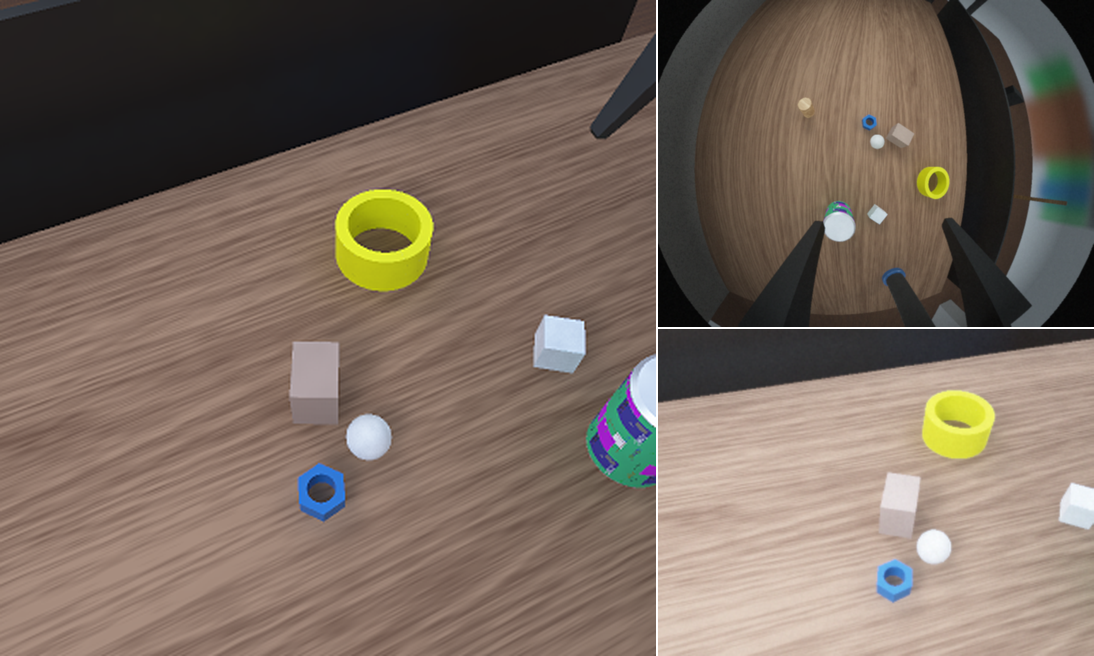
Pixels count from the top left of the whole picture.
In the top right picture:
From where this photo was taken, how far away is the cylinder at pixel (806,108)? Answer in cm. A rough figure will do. ~32 cm
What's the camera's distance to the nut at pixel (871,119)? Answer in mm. ~410 mm
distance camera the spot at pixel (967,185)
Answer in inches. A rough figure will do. ~25 in
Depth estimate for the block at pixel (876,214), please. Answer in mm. ~382 mm
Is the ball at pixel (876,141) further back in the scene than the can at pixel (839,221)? yes
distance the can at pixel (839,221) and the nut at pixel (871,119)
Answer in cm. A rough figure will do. ~29 cm
